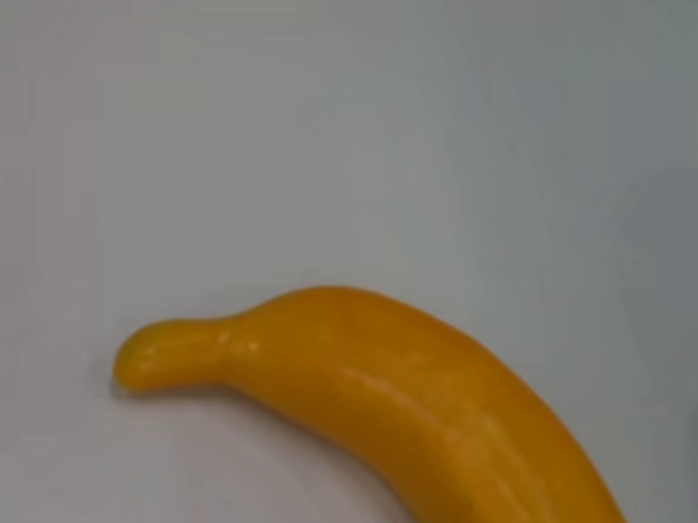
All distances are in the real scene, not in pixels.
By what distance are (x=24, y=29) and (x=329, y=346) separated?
16.1cm

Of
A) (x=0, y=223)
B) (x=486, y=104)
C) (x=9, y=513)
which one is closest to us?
(x=9, y=513)

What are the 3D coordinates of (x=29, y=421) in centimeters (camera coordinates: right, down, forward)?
(-7.6, 3.8, 21.1)

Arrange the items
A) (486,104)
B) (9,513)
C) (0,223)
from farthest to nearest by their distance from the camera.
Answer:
(486,104), (0,223), (9,513)

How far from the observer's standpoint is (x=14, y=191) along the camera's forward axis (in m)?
0.25

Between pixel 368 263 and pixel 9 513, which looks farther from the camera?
pixel 368 263

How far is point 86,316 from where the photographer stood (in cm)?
23.2

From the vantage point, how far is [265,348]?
8.35 inches

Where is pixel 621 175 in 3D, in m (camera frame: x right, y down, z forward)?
(0.103, -0.032, 0.324)

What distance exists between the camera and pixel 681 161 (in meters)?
0.34

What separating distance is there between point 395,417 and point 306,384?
0.02 m

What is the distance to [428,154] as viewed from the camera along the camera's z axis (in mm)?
304

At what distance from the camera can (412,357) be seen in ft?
0.68

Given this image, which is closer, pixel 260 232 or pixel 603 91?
pixel 260 232

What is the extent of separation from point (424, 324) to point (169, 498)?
0.242 feet

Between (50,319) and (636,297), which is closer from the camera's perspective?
(50,319)

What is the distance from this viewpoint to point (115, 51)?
0.963ft

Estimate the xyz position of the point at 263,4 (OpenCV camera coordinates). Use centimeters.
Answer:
(-3.3, -9.8, 33.1)

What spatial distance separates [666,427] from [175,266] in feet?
0.50

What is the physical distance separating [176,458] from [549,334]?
119 millimetres

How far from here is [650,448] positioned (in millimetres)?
252

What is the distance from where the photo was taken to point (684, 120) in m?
0.36

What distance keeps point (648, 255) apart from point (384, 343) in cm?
13.4
